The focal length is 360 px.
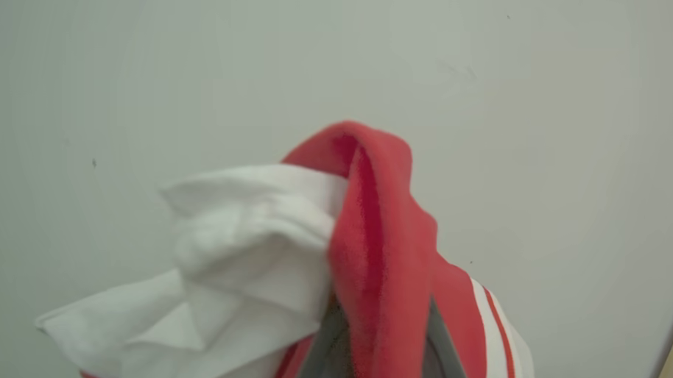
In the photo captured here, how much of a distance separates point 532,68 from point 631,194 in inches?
11.82

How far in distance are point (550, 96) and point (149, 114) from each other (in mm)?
488

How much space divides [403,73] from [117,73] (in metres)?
0.296

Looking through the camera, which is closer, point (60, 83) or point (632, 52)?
point (60, 83)

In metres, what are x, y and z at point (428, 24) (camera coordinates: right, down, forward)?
(0.106, -0.190, 0.427)

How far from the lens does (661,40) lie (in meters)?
0.491

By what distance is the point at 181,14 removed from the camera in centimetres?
38.8

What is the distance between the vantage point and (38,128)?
39.0cm

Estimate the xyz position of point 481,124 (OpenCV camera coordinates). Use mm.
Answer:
(189, -86, 463)

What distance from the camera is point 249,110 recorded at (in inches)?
16.04

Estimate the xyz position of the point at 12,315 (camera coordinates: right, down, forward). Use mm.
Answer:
(-340, 134, 398)

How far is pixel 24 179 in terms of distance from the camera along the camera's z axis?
1.279 ft

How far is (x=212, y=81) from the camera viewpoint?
39.9cm

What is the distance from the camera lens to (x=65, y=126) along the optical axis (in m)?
0.395

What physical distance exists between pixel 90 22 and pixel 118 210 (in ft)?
0.601

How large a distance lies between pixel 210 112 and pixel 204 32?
0.249 ft

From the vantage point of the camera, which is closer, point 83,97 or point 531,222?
point 83,97

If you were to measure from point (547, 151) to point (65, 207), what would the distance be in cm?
59.0

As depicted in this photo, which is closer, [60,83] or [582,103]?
[60,83]

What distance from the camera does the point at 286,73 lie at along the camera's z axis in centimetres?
40.8

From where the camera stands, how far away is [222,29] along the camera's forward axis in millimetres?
393
